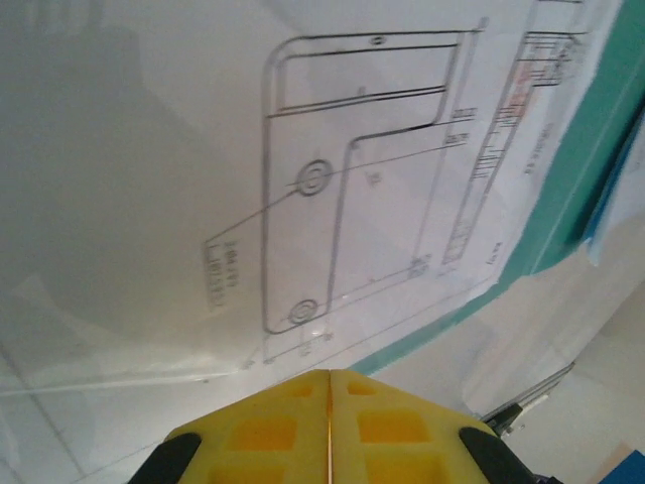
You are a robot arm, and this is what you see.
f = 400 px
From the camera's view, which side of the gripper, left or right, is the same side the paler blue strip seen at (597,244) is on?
right
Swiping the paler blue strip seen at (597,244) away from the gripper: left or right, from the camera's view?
right
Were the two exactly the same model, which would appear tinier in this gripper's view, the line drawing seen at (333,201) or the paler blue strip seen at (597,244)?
the paler blue strip
